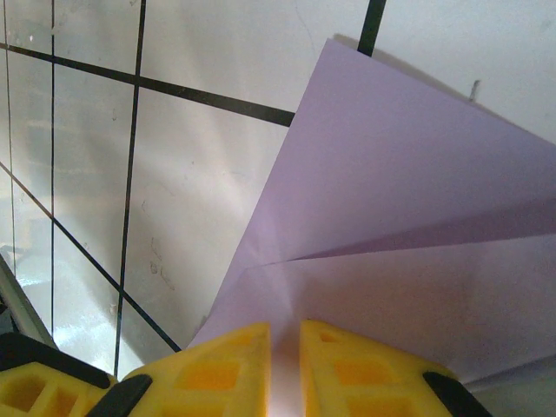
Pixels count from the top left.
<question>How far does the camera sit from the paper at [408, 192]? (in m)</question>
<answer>0.073 m</answer>
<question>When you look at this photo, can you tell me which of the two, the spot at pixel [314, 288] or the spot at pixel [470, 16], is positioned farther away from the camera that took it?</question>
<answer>The spot at pixel [314, 288]</answer>
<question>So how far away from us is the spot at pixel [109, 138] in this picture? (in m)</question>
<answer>0.161 m</answer>
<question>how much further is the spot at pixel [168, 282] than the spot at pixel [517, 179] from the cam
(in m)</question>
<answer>0.080 m</answer>
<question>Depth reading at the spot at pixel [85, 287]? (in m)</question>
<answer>0.203 m</answer>
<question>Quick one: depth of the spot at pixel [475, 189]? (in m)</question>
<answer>0.065 m</answer>
